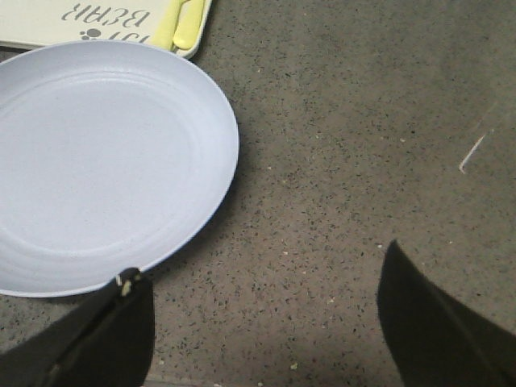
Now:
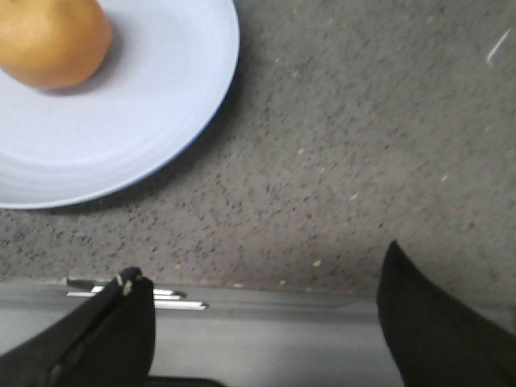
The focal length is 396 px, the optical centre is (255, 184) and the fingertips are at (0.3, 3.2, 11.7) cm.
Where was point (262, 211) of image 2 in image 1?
[246, 310]
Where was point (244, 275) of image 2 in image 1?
[224, 375]
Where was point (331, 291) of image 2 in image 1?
out of view
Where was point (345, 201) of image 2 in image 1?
[323, 304]
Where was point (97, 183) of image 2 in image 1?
[96, 275]
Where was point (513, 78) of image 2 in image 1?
[473, 197]
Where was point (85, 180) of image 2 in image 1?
[86, 271]
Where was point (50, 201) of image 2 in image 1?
[50, 292]
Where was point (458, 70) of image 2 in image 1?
[426, 187]
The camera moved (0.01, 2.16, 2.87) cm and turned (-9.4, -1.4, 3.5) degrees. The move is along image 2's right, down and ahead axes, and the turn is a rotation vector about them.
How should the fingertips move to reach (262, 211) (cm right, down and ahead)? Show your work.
Same point in image 1: (246, 310)
Lens distortion: small
With the camera's turn undone = (246, 310) rotated by (9.4, 1.4, -3.5) degrees = (261, 241)
Disparity in y = 241 - 211 = 30 px
Pixels from centre = 241 - 184 = 57 px
Depth = (focal length × move down - pixels from centre × move ahead) / disparity = (396 × 2.16 - 57 × 2.87) / 30 = (855.36 - 163.59) / 30 = 691.77 / 30 = 23.1 cm
Right of the camera = (x - centre x) × depth / focal length = (262 - 255) × 23.1 / 396 = 0.4 cm
Down from the camera = (y - centre y) × depth / focal length = (211 - 184) × 23.1 / 396 = 1.6 cm
Offset = (right, down, depth) - fingertips = (0.4, 1.6, 23.1) - (0.3, 3.2, 11.7) = (0.1, -1.6, 11.4) cm
Between the fingers? no
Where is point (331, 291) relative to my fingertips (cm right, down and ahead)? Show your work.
Same point in image 1: out of view, so can't triangulate
Depth by eye ≈ 22.0 cm
Right of the camera = (x - centre x) × depth / focal length = (331 - 255) × 22.0 / 396 = 4.2 cm
Down from the camera = (y - centre y) × depth / focal length = (291 - 184) × 22.0 / 396 = 5.9 cm
Offset = (right, down, depth) - fingertips = (4.2, 5.9, 22.0) - (0.3, 3.2, 11.7) = (3.9, 2.7, 10.3) cm
Between the fingers? no
